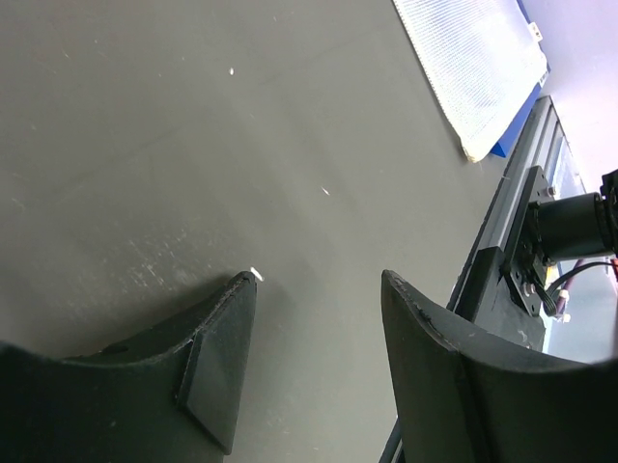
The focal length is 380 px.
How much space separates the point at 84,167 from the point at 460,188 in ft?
0.889

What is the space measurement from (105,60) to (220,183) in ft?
0.190

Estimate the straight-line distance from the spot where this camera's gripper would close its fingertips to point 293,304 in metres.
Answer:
0.026

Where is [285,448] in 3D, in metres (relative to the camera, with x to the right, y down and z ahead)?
(-0.012, 0.089, 0.153)

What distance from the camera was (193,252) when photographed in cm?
14.0

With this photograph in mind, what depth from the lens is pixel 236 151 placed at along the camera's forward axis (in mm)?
161

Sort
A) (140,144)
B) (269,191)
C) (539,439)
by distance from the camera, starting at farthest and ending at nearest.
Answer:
(269,191), (140,144), (539,439)

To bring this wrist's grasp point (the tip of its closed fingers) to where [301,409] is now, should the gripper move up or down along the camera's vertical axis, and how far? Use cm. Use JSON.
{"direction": "down", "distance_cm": 5.8}

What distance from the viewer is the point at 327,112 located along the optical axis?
0.683ft

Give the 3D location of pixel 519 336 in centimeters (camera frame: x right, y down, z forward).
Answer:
(17.9, 9.1, 32.7)

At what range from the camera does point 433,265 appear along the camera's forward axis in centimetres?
25.9

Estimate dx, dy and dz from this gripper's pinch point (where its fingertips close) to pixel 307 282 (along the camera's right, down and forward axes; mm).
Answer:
(-4, 4, 28)

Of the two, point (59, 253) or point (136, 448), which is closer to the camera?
point (136, 448)

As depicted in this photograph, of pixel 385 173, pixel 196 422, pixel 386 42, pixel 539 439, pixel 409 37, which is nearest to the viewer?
pixel 539 439

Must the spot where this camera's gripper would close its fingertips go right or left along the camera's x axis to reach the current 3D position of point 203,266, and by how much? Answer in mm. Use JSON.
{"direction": "left", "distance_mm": 43}

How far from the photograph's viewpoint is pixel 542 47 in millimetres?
556

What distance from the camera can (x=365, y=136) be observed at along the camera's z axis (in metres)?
0.229

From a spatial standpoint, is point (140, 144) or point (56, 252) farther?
point (140, 144)

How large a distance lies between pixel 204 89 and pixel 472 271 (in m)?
0.264

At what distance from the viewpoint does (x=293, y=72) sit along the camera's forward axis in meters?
0.194

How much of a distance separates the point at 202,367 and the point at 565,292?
18.14 inches

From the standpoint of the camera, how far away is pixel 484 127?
0.341m

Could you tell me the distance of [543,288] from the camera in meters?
0.355

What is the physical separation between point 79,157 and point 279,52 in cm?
11.3

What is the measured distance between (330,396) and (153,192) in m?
0.119

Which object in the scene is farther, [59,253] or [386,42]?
[386,42]

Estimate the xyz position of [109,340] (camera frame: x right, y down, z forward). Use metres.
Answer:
(-0.064, 0.034, 0.116)
